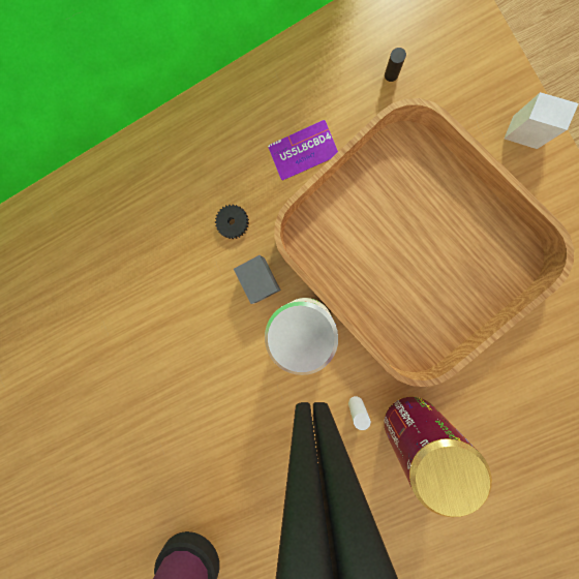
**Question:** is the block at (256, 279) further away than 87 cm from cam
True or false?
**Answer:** False

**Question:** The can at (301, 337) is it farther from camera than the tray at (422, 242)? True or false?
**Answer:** False

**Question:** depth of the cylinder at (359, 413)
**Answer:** 32.1 cm

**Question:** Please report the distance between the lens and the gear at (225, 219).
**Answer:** 37.7 cm

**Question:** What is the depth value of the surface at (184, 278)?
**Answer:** 39.4 cm

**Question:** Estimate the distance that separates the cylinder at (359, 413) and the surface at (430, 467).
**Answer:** 8.6 cm

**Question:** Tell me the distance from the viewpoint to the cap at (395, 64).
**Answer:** 33.5 cm

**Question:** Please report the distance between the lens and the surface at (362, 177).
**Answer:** 36.4 cm

